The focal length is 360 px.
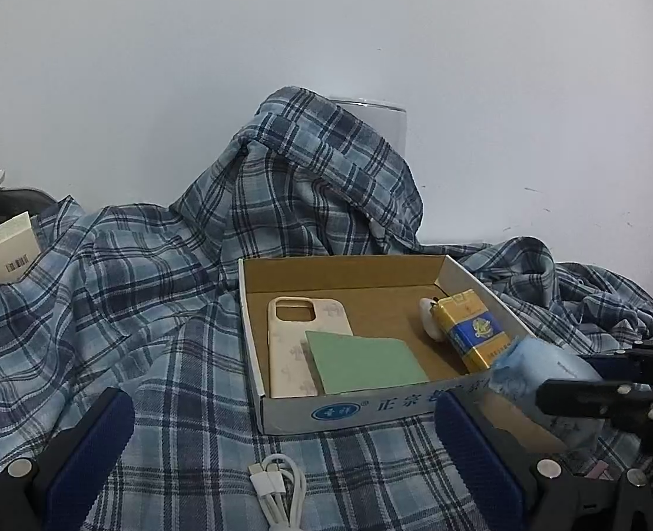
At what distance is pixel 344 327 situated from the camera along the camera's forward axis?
319 millimetres

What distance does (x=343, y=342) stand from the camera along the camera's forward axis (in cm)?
27.9

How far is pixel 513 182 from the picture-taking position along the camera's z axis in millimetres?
612

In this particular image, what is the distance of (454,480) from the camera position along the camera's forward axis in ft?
0.64

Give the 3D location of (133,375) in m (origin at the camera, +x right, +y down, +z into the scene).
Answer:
(-0.136, 0.077, 0.223)

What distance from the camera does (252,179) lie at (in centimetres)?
32.6

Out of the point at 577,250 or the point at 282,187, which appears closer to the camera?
the point at 282,187

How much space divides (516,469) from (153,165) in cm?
50.2

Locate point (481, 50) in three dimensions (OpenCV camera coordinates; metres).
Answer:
(0.266, -0.354, 0.484)

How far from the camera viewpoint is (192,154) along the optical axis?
453 millimetres

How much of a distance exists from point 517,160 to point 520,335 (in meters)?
0.43

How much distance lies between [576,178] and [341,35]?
59.1 cm

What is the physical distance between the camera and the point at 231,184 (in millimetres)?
331

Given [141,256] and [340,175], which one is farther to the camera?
[340,175]

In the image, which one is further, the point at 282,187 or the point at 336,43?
the point at 336,43

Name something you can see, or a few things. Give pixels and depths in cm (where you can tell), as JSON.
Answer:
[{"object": "pack", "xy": [540, 371], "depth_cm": 16.6}, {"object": "box", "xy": [345, 409], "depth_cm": 21.6}, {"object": "coiled white cable", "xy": [289, 530]}, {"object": "cream phone case", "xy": [292, 324], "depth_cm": 30.8}, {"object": "yellow-and-blue packet", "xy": [472, 333], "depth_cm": 28.8}, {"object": "blue plaid shirt", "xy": [80, 348]}]

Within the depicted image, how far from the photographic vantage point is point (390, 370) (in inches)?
10.35

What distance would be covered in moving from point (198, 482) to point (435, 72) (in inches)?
22.82
